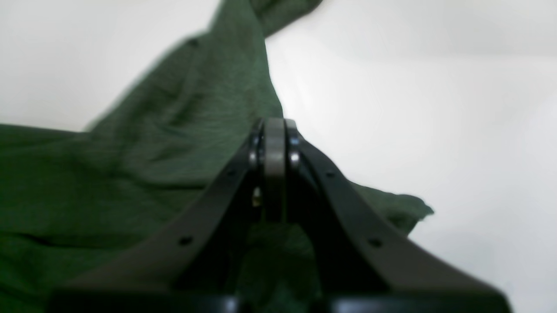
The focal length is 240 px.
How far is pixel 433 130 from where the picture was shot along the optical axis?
0.201m

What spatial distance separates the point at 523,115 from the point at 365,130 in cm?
13.9

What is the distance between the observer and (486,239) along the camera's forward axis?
0.205m

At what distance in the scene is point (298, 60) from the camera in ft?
0.647

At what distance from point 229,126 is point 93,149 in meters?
0.097

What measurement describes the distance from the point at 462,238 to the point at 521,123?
0.367 ft

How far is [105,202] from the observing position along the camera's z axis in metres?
0.173

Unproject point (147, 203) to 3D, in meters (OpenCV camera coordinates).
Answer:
(-0.096, 0.034, 0.173)

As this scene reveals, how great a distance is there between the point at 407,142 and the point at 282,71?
121mm

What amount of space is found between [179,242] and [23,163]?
0.196 meters

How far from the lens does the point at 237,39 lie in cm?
18.2

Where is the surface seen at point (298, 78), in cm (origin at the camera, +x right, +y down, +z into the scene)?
(1.6, -6.5, 19.8)

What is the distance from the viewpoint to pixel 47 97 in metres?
0.195

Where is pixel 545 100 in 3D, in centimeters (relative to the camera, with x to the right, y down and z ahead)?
(23.0, -4.9, 20.2)

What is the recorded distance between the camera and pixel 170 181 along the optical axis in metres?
0.170

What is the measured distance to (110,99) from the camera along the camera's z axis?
19.6 centimetres

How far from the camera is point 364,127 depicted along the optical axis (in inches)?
7.87

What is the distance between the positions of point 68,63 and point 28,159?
3.26 inches
